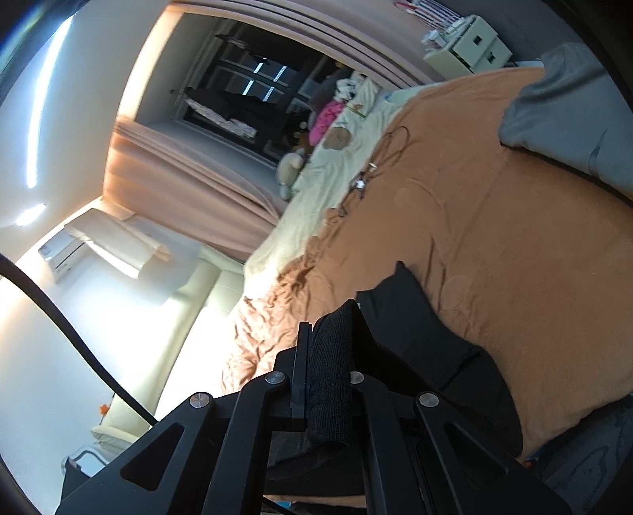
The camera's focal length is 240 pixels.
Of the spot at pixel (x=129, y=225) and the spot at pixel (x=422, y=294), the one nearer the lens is the spot at pixel (x=422, y=294).
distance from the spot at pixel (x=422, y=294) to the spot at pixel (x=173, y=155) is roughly 173.7 centimetres
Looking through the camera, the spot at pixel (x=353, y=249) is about 45.5 centimetres away.
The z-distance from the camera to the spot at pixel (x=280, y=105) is 204.5 centimetres.
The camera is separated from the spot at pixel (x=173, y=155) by 138.1 centimetres.
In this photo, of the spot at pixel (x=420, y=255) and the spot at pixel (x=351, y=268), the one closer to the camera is the spot at pixel (x=420, y=255).
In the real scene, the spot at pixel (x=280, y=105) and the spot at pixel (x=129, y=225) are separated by 176.9 centimetres, point to point.
